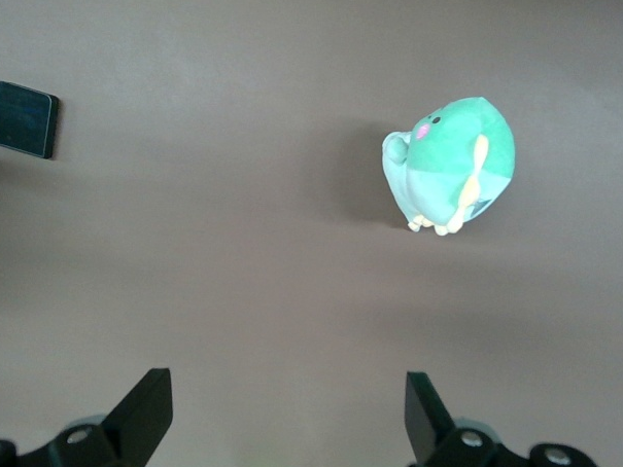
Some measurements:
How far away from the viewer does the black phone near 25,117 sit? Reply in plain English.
It's roughly 0.536 metres from the lens.
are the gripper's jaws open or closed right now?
wide open
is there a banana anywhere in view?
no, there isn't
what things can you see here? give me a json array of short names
["green plush toy", "dark rectangular phone-like object", "black gripper fingers"]
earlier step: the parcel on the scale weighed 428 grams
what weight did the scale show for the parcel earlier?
the parcel weighed 428 grams.
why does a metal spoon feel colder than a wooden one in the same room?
metal conducts heat away from your hand faster than wood does.
